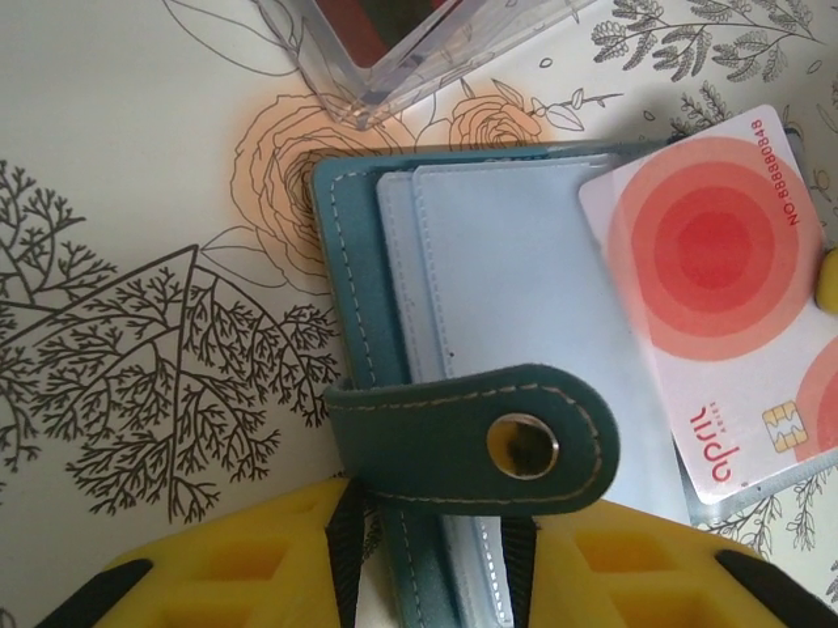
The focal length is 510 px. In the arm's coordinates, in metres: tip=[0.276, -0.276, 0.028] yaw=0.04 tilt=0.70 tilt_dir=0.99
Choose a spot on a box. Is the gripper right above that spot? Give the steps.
Box: pixel (373, 55)
Going straight down, the gripper lands at: (433, 501)
Error right in the picture ≈ -0.013 m
Error up in the picture ≈ 0.082 m
Picture right, in the arm's axes = (cos(yaw), sin(yaw)) = (cos(0.04), sin(0.04)) = (0.999, 0.040)
Picture up, in the arm's axes = (-sin(yaw), cos(yaw)) = (-0.040, 0.999)
Move = error right · picture right + error up · picture up = -0.013 · (0.999, 0.040) + 0.082 · (-0.040, 0.999) = (-0.016, 0.081) m
Goal = tip + move = (0.276, -0.276) + (-0.016, 0.081) = (0.260, -0.195) m
Distance to move = √((-0.016)² + 0.081²) = 0.083 m
Lined up (within 0.02 m)? 0.083 ≥ 0.02, so no
